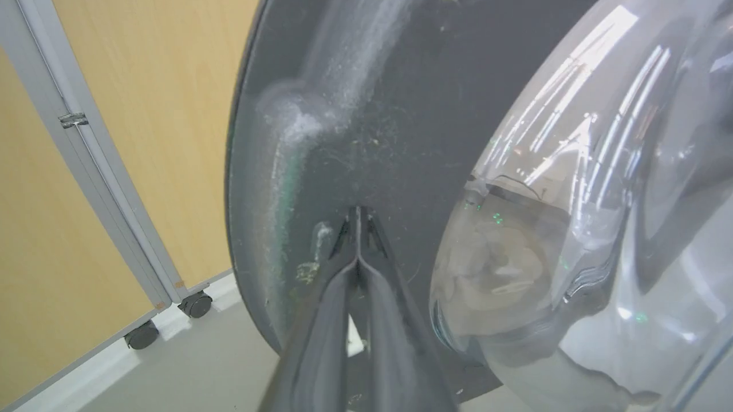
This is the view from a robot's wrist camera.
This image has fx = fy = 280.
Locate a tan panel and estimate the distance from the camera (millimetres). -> (164, 137), 557 millimeters
